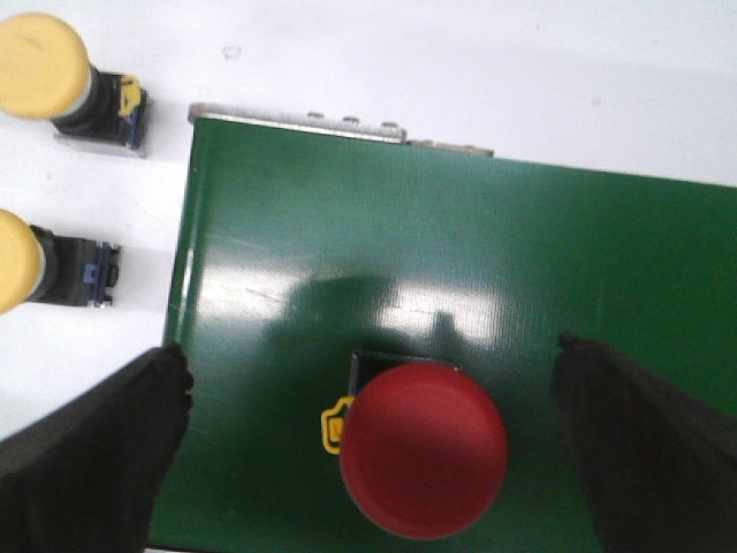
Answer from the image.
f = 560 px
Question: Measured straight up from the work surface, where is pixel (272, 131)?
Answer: Approx. 3 inches.

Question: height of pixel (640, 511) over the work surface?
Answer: Approx. 7 inches.

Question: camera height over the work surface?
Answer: Approx. 11 inches.

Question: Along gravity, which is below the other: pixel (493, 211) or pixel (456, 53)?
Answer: Pixel (456, 53).

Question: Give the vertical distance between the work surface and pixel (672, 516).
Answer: Approx. 8 inches.

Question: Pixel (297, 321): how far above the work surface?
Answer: Approx. 3 inches.

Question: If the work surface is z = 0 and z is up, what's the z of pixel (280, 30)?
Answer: Approx. 0 inches.

